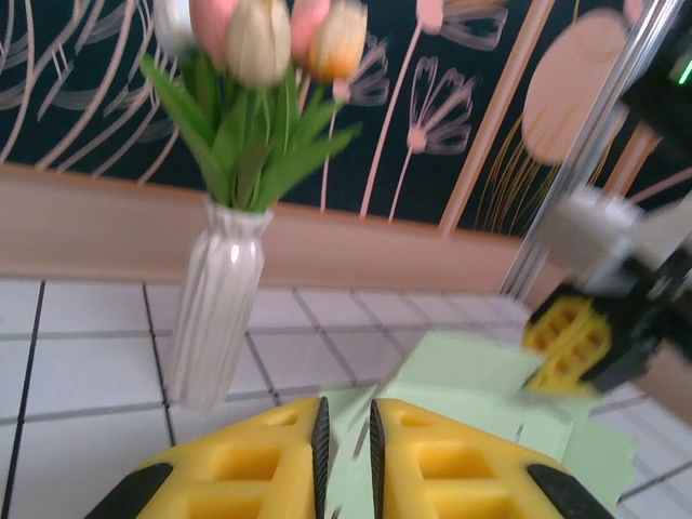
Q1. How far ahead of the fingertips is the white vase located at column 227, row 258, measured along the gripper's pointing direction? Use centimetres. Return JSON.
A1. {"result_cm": 21.1}

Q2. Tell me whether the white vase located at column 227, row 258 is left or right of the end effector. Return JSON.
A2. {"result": "left"}

